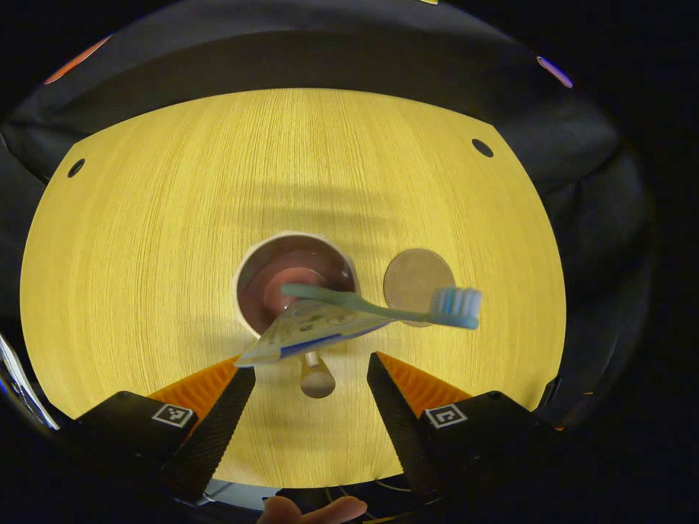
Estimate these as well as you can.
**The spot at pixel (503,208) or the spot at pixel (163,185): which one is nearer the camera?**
the spot at pixel (163,185)

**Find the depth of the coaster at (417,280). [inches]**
about 11.3in

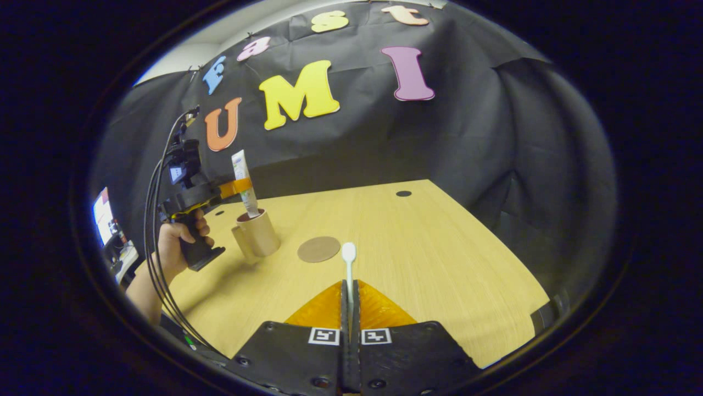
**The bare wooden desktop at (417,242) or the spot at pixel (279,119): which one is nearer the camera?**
the bare wooden desktop at (417,242)

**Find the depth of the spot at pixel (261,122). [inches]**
about 27.3in

